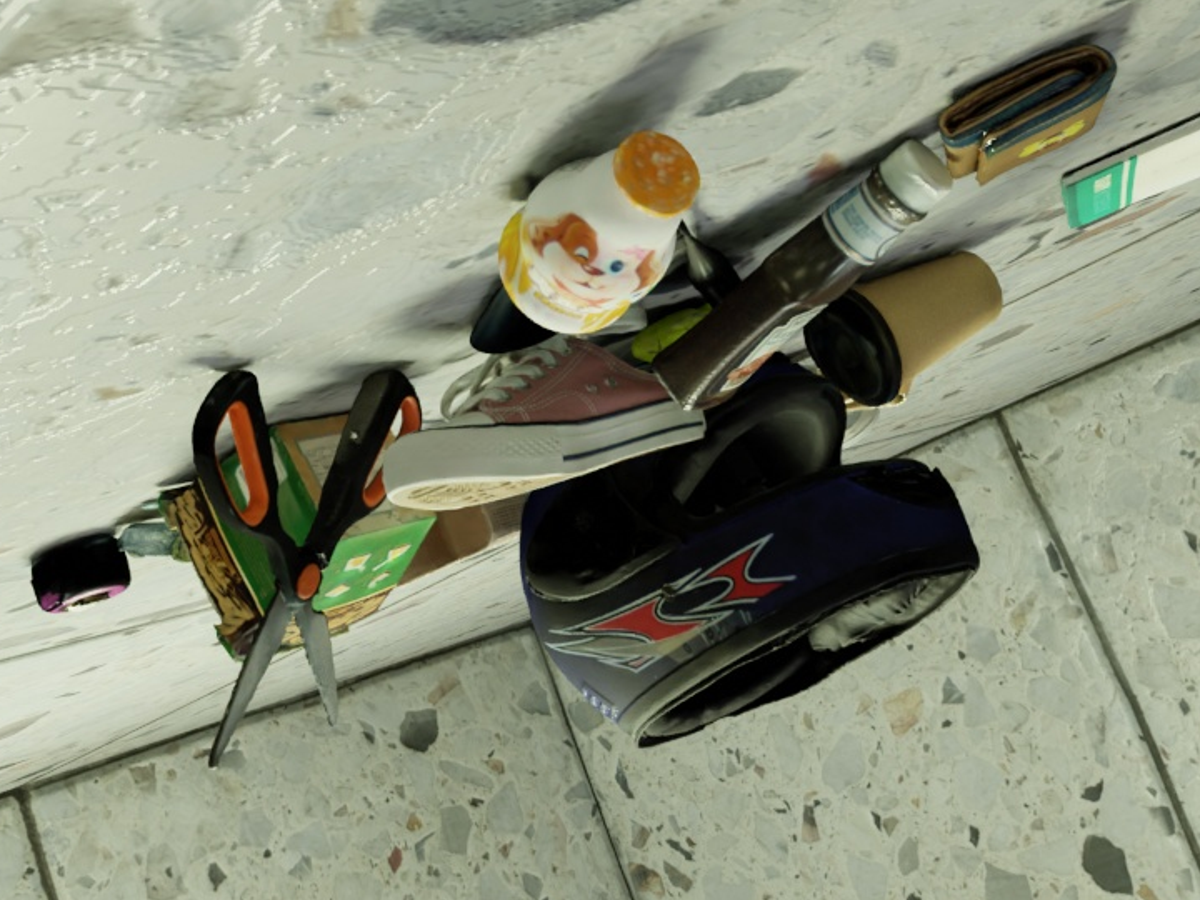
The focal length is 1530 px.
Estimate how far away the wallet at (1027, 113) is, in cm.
79.4
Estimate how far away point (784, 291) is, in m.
0.816
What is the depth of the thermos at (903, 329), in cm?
113.0
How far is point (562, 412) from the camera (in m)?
0.823
